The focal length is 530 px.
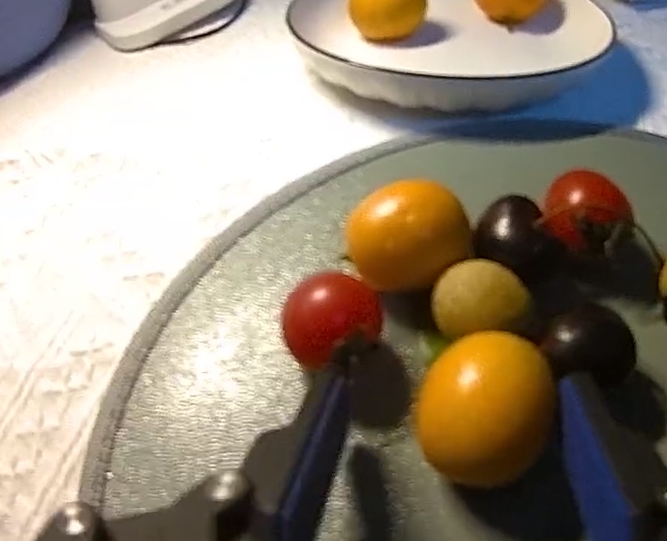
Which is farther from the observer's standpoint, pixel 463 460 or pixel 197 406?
pixel 197 406

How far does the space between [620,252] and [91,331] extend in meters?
0.182

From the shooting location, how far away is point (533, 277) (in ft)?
0.476

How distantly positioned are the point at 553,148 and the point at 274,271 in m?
0.126

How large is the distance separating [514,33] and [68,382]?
282mm

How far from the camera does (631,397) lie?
127 mm

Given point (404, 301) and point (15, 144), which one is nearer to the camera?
point (404, 301)

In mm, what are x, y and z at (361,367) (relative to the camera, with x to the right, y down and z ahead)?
(7, 27, 146)

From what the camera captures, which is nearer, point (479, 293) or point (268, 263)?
point (479, 293)

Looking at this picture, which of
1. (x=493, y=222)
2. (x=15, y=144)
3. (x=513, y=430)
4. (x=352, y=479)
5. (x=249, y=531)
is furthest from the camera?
(x=15, y=144)

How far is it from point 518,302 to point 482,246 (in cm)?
2.5

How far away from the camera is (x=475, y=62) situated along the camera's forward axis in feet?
0.822

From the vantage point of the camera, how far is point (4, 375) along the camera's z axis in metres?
0.156

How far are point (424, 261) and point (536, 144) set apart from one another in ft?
0.329

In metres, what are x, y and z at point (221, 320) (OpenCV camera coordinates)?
(-0.035, 0.015, 0.162)

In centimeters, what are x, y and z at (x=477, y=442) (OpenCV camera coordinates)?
(2.9, 3.6, 10.4)

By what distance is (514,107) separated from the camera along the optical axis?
8.46 inches

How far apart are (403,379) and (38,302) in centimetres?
13.5

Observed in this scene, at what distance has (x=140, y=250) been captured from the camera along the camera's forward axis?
18.8 centimetres

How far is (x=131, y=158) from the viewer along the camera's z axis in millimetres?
228

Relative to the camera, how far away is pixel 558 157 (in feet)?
0.657

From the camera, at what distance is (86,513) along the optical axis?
74mm

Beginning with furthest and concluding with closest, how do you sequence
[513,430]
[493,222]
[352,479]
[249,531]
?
[493,222]
[352,479]
[513,430]
[249,531]
